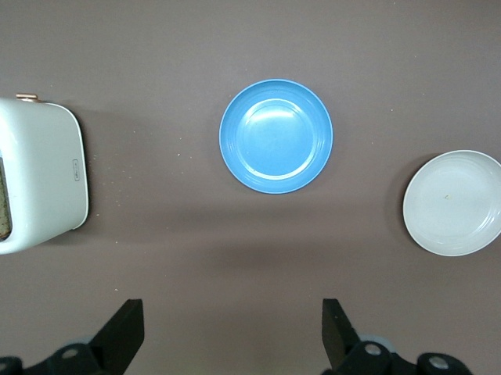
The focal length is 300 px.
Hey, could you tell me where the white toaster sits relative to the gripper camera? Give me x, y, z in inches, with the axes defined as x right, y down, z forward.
(-12.2, 0.2, 17.6)

